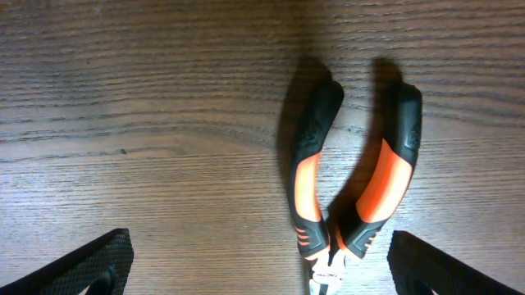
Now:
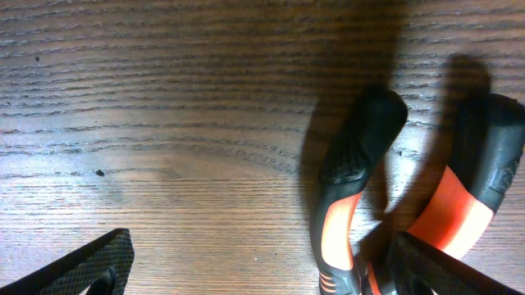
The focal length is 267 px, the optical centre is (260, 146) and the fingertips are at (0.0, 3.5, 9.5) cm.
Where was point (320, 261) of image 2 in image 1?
[295, 216]
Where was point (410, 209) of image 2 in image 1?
[363, 176]
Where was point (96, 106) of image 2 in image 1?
[126, 97]
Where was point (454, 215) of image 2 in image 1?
[388, 171]
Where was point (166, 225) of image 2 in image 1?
[173, 197]
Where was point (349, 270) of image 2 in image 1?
[318, 222]
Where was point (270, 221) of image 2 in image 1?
[257, 190]
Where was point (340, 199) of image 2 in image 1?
[305, 158]
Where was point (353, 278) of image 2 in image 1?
[322, 230]
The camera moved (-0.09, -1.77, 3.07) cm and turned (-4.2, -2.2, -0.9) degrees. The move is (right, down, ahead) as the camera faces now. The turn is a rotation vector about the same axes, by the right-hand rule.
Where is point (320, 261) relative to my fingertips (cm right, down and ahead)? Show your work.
Match in image 1: (295, 216)
Lens distortion: small
Corrected for the turn = (295, 216) rotated by (4.2, 2.2, 0.9) degrees = (304, 196)
Shift in y = 196 - 261 = -65 px
Pixels from centre = 196 - 146 = 50 px
Depth = (focal length * move down - pixels from centre * move ahead) / shift = (267 * (-1.77) - 50 * 3.07) / (-65) = (-472.59 - 153.5) / (-65) = -626.09 / (-65) = 9.6 cm
Right of the camera = (x - centre x) * depth / focal length = (320 - 260) * 9.6 / 267 = 2.2 cm
Down from the camera = (y - centre y) * depth / focal length = (261 - 146) * 9.6 / 267 = 4.1 cm
Offset = (right, down, depth) - fingertips = (2.2, 4.1, 9.6) - (0.0, 3.5, 9.5) = (2.2, 0.6, 0.1) cm
If I closed now, would that point be between the fingertips? maybe
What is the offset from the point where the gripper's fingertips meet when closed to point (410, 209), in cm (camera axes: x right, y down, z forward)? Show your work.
Match in image 1: (363, 176)
Lens distortion: small
Corrected for the turn = (363, 176) rotated by (4.2, 2.2, 0.9) degrees = (374, 158)
Shift in y = 158 - 209 = -51 px
Pixels from centre = 158 - 146 = 12 px
Depth = (focal length * move down - pixels from centre * move ahead) / shift = (267 * (-1.77) - 12 * 3.07) / (-51) = (-472.59 - 36.84) / (-51) = -509.43 / (-51) = 10.0 cm
Right of the camera = (x - centre x) * depth / focal length = (410 - 260) * 10.0 / 267 = 5.6 cm
Down from the camera = (y - centre y) * depth / focal length = (209 - 146) * 10.0 / 267 = 2.4 cm
Offset = (right, down, depth) - fingertips = (5.6, 2.4, 10.0) - (0.0, 3.5, 9.5) = (5.6, -1.1, 0.5) cm
If I closed now, would that point be between the fingertips? no
